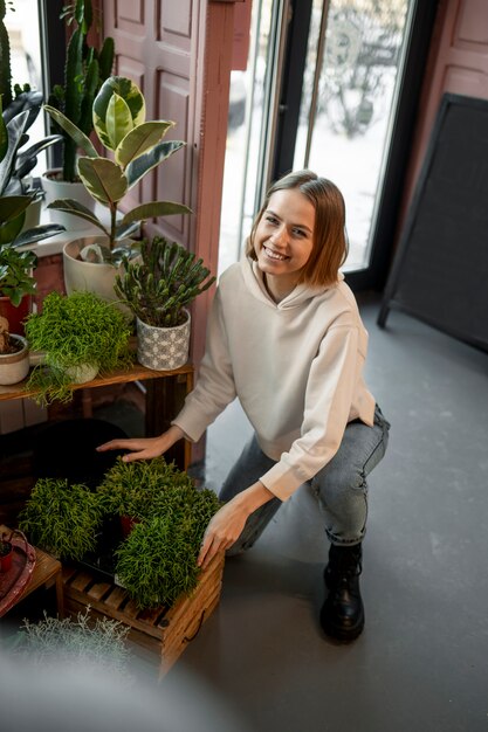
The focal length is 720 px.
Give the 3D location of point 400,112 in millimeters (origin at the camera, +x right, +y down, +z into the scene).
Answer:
(724, -1169, 3312)

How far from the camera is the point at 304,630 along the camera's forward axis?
1.84 m

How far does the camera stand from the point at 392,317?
3.56 meters

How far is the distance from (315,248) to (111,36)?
109 centimetres

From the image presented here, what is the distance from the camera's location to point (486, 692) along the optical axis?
1717mm

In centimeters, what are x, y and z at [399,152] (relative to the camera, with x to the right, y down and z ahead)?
(74, -102, 343)

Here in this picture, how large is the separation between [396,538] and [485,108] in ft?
5.84

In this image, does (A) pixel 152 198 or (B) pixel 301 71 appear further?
(B) pixel 301 71

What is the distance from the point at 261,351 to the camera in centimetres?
177

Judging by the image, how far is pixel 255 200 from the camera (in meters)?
3.05

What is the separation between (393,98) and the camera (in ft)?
10.8

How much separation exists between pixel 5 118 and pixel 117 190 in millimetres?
366

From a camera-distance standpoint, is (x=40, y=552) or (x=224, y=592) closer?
(x=40, y=552)

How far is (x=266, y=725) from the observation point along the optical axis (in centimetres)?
160

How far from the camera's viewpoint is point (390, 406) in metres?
2.82

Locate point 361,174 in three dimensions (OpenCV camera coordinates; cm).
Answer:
(56, -92, 345)

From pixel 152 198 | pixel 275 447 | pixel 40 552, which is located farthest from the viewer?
pixel 152 198

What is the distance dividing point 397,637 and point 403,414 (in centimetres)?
108

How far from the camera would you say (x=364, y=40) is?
3064 mm

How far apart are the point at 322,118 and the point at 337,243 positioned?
1.74 meters

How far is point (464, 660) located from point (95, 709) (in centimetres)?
92

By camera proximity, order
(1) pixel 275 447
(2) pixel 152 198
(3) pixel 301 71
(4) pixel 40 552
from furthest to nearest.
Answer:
(3) pixel 301 71 → (2) pixel 152 198 → (1) pixel 275 447 → (4) pixel 40 552

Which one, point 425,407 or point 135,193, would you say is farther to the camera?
point 425,407
